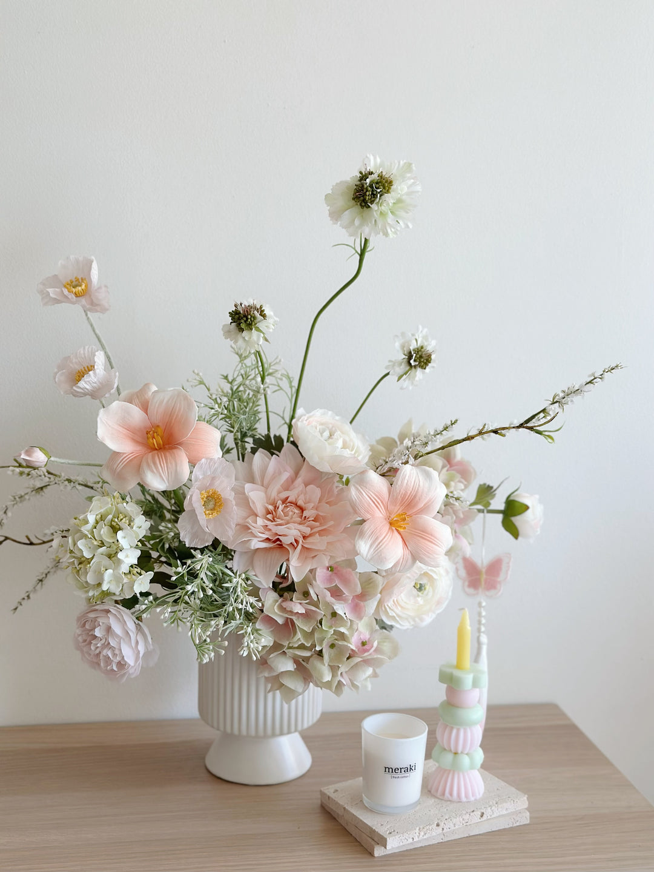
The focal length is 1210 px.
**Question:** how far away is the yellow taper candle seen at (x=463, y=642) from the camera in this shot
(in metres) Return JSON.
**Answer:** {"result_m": 1.078}

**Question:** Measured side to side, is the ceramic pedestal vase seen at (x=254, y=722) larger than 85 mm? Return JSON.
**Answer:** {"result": true}

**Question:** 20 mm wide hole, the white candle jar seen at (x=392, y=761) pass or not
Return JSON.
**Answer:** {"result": false}

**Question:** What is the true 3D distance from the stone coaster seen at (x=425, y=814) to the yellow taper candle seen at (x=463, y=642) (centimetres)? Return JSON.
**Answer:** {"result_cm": 15.2}

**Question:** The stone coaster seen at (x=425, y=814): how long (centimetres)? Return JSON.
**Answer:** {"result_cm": 16.4}

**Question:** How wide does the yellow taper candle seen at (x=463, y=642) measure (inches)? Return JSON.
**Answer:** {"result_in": 0.5}

